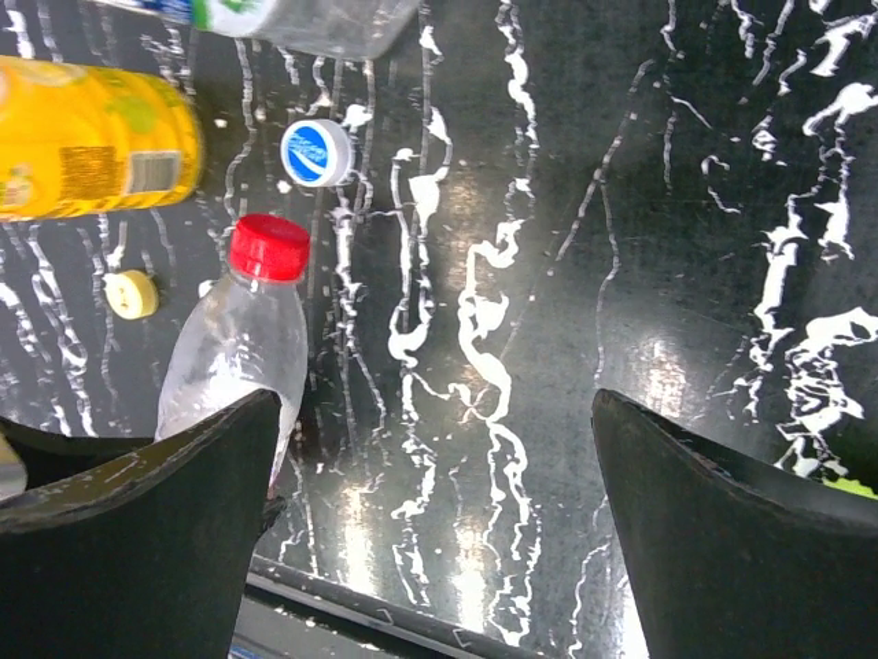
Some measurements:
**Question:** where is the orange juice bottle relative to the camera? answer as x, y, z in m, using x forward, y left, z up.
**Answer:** (0.232, 0.152, 0.086)

